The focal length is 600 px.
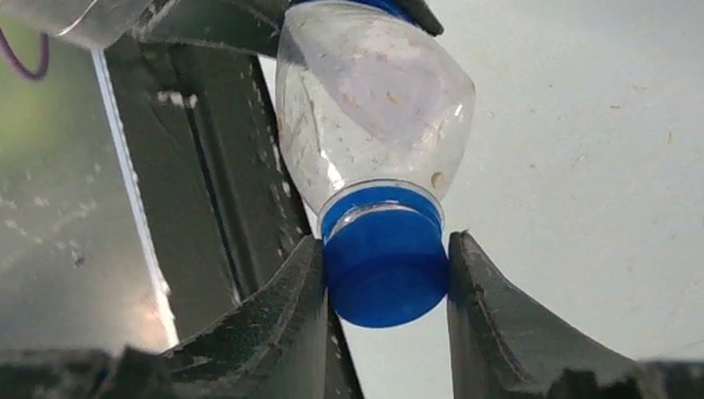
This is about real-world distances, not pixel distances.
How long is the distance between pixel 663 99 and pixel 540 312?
0.316m

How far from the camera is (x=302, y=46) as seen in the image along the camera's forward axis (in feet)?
0.600

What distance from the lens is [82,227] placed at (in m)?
0.486

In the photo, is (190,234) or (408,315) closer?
(408,315)

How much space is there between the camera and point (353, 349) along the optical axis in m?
0.415

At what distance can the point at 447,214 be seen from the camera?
394mm

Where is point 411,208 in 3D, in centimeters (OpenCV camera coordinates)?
(1.4, 0.2, 14.1)

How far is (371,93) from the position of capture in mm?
168

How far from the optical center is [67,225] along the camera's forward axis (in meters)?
0.491

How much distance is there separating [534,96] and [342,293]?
0.927 ft

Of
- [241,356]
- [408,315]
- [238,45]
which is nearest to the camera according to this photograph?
[241,356]

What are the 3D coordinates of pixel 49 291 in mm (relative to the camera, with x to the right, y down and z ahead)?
(-242, 73, 496)

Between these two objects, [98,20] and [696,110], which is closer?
[98,20]

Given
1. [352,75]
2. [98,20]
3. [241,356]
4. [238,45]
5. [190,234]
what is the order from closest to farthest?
[241,356]
[98,20]
[352,75]
[238,45]
[190,234]

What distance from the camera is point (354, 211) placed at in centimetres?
14.3

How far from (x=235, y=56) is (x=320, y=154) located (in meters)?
0.306

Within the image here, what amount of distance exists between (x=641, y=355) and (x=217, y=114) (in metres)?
0.331

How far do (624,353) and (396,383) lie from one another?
0.484 feet

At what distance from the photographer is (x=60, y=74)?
0.496 m

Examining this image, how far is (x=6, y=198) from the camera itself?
512 millimetres

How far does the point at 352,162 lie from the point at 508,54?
259 mm

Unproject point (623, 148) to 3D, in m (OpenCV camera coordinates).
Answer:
(0.169, -0.031, 0.358)

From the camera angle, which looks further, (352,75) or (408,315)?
(352,75)
